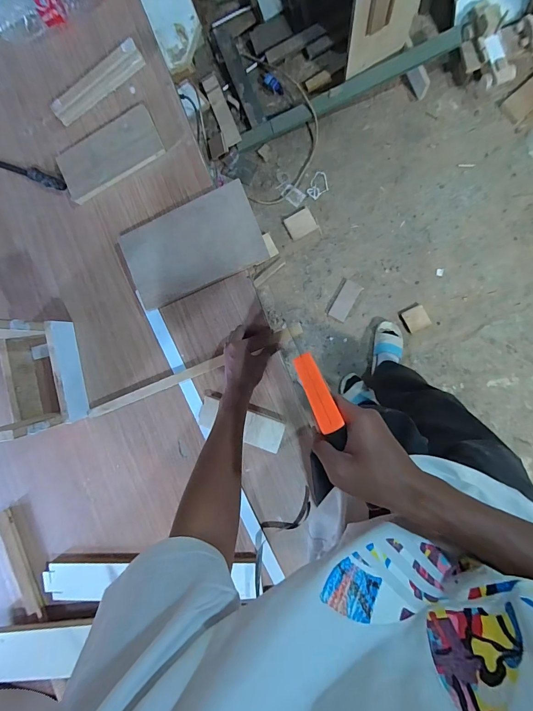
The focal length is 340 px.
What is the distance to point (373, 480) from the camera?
0.306 meters

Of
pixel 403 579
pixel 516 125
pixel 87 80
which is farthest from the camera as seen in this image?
pixel 516 125

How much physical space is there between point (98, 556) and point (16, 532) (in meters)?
0.190

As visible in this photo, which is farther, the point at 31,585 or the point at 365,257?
the point at 365,257

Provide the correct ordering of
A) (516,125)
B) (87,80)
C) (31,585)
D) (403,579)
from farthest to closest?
(516,125) → (31,585) → (87,80) → (403,579)

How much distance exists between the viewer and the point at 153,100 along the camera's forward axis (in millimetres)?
645

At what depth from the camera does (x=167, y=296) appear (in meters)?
0.654

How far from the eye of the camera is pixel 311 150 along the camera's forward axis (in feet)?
4.288

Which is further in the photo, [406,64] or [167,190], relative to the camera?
[406,64]

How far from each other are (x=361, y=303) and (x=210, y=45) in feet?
3.653

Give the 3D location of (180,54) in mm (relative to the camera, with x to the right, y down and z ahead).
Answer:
(-159, -560, 637)

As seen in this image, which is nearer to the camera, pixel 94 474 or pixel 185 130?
pixel 185 130

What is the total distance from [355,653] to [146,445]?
0.558m

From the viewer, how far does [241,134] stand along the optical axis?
1.311m

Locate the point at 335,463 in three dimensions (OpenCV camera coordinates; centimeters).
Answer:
(6.4, 10.0, 31.6)

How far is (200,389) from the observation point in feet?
2.218

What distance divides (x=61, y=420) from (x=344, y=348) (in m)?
1.006

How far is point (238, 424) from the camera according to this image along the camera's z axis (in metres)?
0.515

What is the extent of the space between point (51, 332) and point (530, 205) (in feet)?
5.025

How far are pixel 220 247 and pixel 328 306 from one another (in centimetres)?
79.5

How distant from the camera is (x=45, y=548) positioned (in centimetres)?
75.0

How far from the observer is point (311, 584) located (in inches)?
9.78

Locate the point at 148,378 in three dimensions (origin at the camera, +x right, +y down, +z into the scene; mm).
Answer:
(-237, 46, 685)
